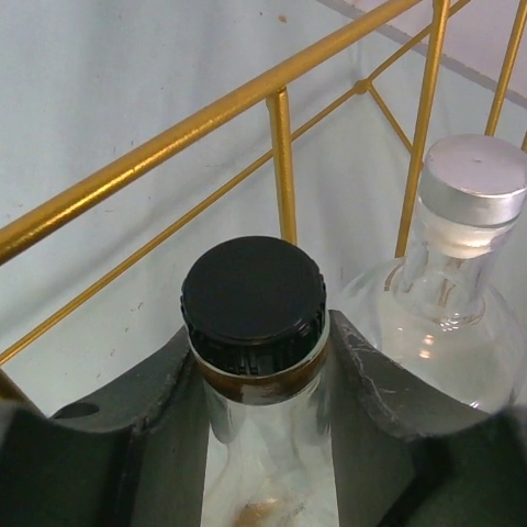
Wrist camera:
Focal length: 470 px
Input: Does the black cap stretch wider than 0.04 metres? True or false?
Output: false
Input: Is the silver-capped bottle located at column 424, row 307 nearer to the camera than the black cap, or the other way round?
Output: the black cap
